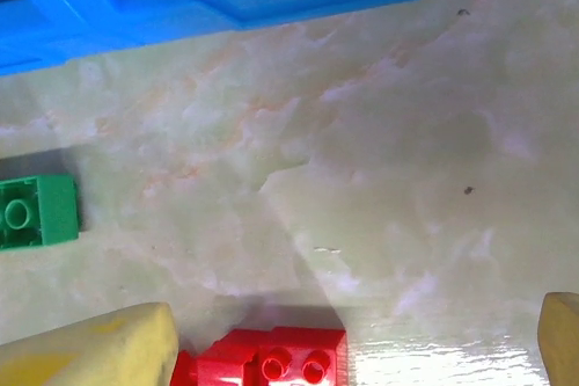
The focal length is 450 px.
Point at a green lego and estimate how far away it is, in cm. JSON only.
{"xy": [27, 211], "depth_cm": 19.8}
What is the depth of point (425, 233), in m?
0.183
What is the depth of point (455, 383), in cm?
17.8
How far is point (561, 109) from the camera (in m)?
0.174
